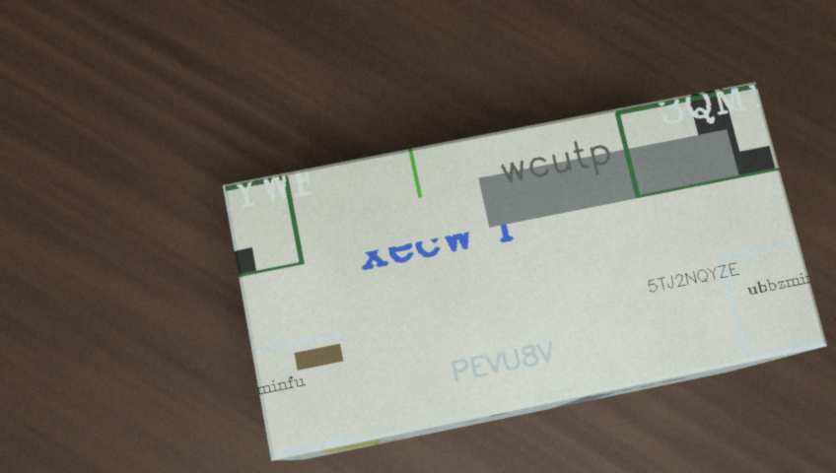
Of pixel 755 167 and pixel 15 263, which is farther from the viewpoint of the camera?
pixel 15 263

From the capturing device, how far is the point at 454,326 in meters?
0.240

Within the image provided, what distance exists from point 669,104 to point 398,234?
0.066m

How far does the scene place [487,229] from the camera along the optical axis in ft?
0.801

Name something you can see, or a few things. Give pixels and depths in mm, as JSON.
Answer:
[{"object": "box", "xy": [518, 272], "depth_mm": 243}]

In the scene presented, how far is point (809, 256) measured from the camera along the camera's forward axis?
1.061 ft

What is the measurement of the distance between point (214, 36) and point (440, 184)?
119 millimetres

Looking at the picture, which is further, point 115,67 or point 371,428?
point 115,67

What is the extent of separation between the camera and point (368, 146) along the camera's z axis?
0.328 m

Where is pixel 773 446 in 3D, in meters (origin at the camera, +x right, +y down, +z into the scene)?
(0.098, 0.058, 0.313)

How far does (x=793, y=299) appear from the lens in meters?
0.242

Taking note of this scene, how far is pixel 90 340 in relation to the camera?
31.7 centimetres

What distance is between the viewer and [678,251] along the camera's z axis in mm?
244

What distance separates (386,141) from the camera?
328 millimetres

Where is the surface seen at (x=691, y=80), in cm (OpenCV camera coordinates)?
(8.0, -4.6, 33.3)

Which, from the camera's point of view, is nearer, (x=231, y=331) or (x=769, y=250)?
(x=769, y=250)

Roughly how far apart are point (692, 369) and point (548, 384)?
1.20 inches

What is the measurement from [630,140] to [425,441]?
110mm
